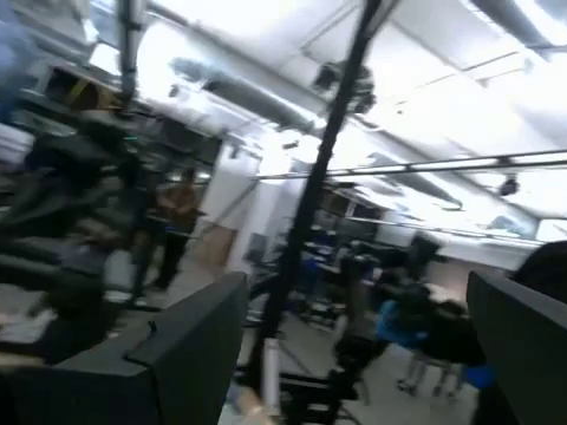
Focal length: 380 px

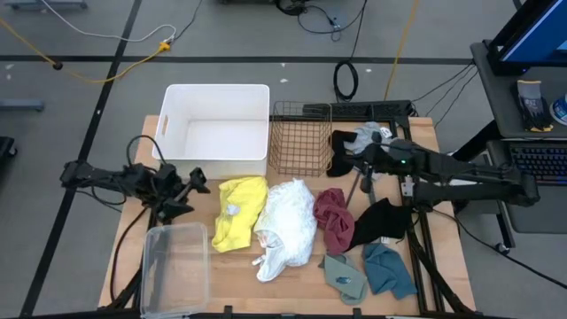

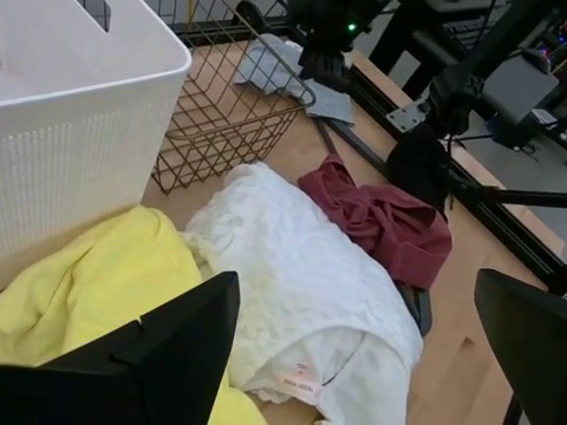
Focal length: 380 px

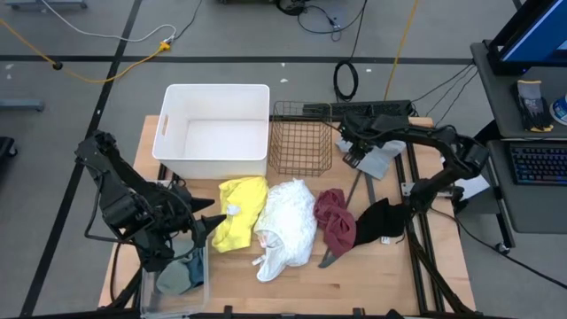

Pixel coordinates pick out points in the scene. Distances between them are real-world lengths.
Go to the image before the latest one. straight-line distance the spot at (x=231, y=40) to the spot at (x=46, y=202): 2 feet
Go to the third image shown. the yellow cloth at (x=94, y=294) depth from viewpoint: 1 foot
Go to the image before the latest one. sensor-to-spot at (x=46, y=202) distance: 1 foot
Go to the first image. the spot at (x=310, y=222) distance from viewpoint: 3 feet
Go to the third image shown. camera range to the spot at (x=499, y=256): 2 feet
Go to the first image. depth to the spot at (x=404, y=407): 12 feet
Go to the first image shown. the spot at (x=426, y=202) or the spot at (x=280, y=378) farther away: the spot at (x=426, y=202)
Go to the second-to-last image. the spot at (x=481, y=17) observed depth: 4 feet
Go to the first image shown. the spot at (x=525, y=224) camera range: 17 feet
